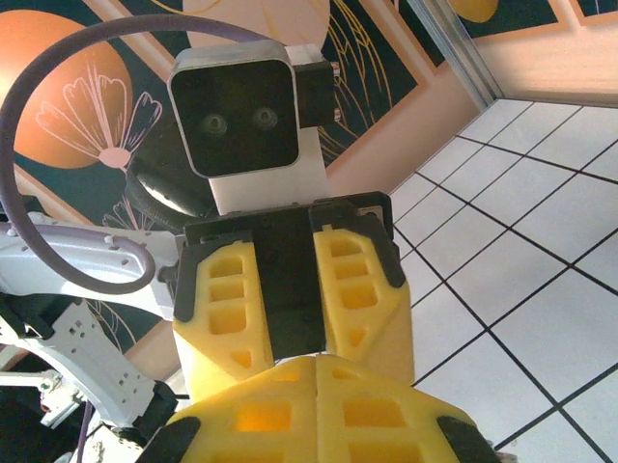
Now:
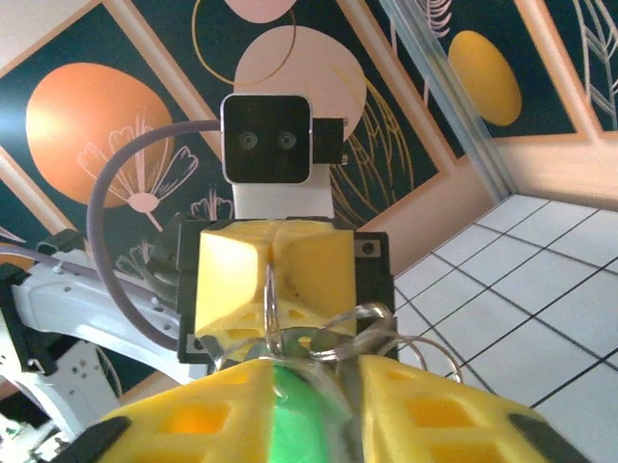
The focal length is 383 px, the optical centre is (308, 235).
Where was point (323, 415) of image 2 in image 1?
moved
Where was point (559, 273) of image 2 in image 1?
[537, 181]
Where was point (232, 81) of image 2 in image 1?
[181, 11]
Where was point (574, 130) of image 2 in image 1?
[554, 20]
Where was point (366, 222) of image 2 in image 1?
[346, 148]
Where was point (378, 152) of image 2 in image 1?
[350, 71]
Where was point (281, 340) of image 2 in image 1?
moved
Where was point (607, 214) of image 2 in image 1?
[590, 111]
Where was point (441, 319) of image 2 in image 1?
[423, 240]
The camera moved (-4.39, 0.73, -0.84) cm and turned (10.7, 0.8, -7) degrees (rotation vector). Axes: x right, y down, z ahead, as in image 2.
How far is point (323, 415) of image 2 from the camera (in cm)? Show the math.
Match in image 1: it moved, so can't triangulate
Depth by eye ≈ 9.2 cm
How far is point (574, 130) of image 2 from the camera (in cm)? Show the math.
Match in image 1: (554, 20)
Lens distortion: small
With the camera's turn undone = (554, 20) rotated by (-10.7, -0.8, 7) degrees = (547, 135)
Parallax in x = 547 − 574 = -27 px
Pixels from centre = 547 − 308 = 239 px
Depth = (focal length × move right − pixels from centre × move ahead) ÷ parallax = (383 × (-4.39) − 239 × (-0.84)) ÷ (-27) = (-1681.37 − (-200.76)) ÷ (-27) = -1480.61 ÷ (-27) = 54.8 cm
